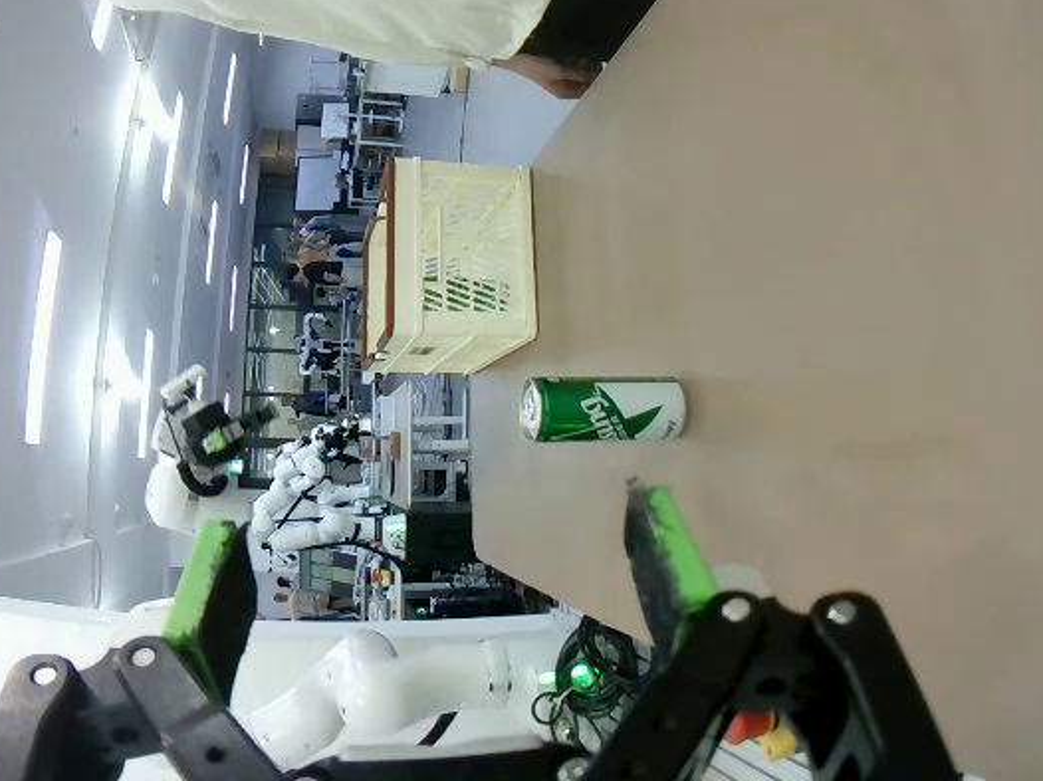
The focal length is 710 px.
**Question:** Tell me how wide the green can is.
**Answer:** about 5.0 cm

**Question:** real length of the green can?
**Answer:** about 14.3 cm

**Question:** What is the depth value of the green can?
**Answer:** about 55.6 cm

